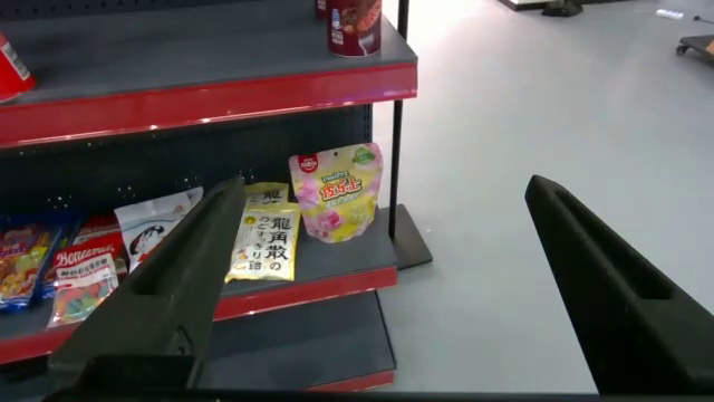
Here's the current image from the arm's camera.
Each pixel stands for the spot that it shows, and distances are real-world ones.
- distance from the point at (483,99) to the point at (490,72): 0.32 metres
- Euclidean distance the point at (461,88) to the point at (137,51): 1.98 metres
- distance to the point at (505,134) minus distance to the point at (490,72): -0.39 metres
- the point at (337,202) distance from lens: 0.71 metres
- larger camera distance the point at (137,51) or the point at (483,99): The point at (483,99)
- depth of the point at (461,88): 2.16 metres
